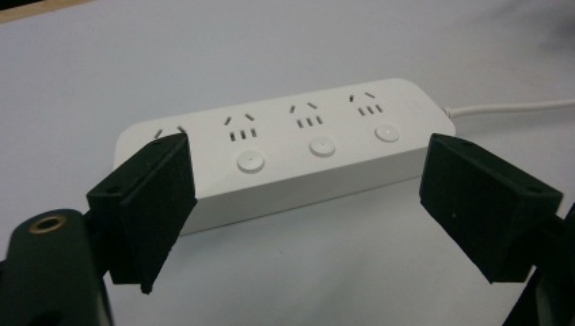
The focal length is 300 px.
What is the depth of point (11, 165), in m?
0.204
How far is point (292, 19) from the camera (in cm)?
34.9
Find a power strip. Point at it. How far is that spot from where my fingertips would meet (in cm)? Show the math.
Where the fingertips would meet: at (300, 150), depth ~ 10.8 cm
Power strip: at (292, 146), depth ~ 17.5 cm
Forward = object depth - fingertip depth = 17.5 - 10.8 = 6.7 cm
Right of the fingertips ~ -0.2 cm
Down from the fingertips ~ -0.6 cm
Straight-line distance = sqrt(forward**2 + right**2 + down**2) = sqrt(6.7**2 + (-0.2)**2 + (-0.6)**2) = 6.7 cm
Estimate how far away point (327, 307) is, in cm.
14.4
